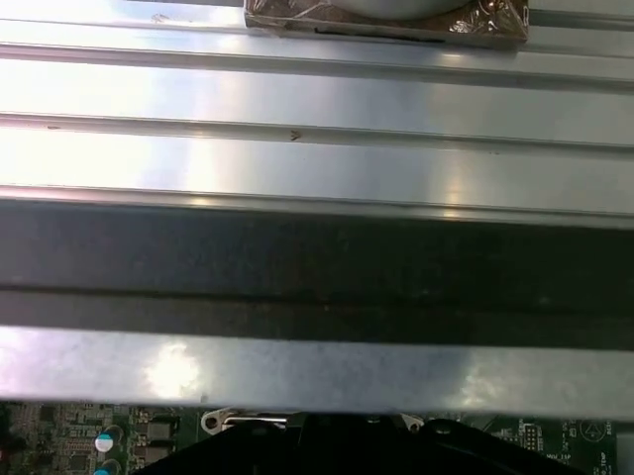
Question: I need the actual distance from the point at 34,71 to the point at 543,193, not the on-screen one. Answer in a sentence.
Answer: The vector from the point at 34,71 to the point at 543,193 has a length of 28.9 centimeters.

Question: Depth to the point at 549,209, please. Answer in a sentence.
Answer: In camera coordinates, the point at 549,209 has a depth of 21.4 centimeters.

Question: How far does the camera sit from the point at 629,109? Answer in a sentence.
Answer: Along the camera's viewing axis, the point at 629,109 is 22.5 centimeters out.

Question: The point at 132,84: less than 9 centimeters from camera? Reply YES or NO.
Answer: NO.

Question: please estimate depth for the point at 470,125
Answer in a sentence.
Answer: The image puts the point at 470,125 at a depth of 22.1 centimeters.

